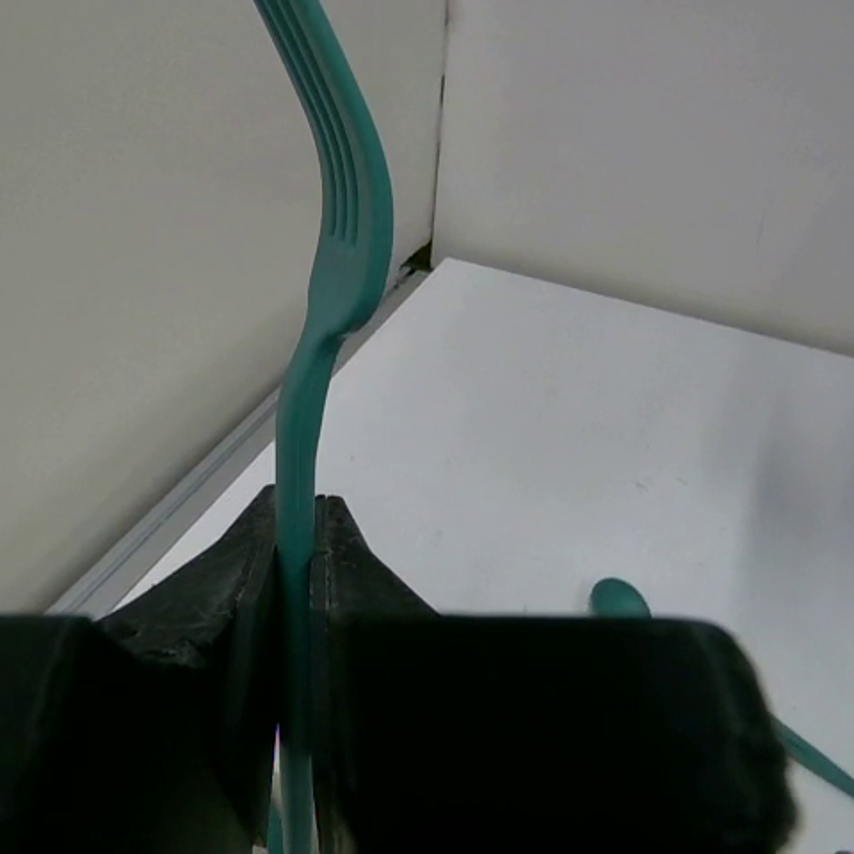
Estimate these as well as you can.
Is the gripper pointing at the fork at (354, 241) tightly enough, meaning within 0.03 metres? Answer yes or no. No
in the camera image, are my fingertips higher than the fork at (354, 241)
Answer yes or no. No
